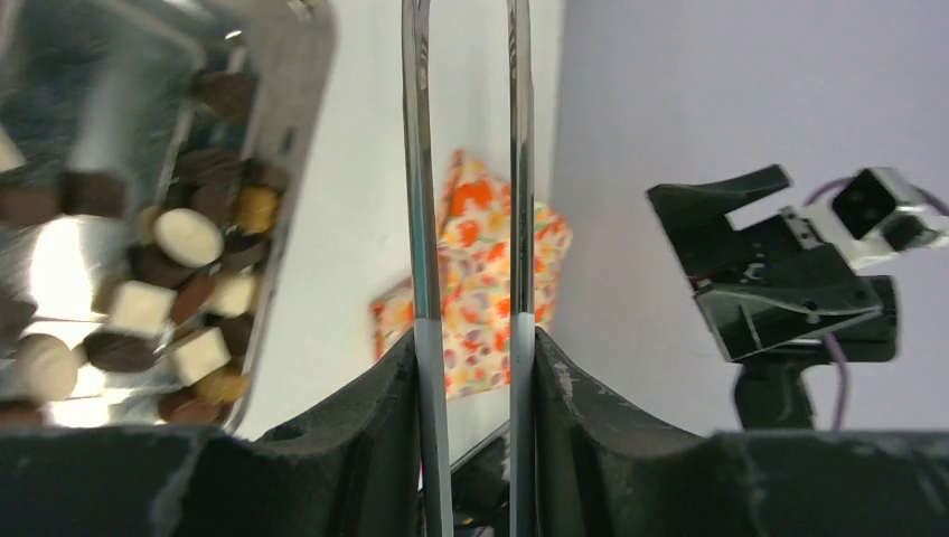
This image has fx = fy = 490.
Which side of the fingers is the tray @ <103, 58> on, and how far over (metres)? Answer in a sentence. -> To be in line with the tray @ <103, 58>, the fingertips should slide 0.202 m left.
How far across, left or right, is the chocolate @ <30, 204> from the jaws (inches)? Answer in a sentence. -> The lateral offset of the chocolate @ <30, 204> from the gripper fingertips is 8.8 in left.
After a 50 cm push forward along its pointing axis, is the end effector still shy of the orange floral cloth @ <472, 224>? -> no
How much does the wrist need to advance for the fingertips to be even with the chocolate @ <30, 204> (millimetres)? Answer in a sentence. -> Looking down the gripper's axis, the fingertips are behind the chocolate @ <30, 204> by 99 mm.
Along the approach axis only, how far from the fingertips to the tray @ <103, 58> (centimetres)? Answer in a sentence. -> The axial distance from the jaws to the tray @ <103, 58> is 17.5 cm.
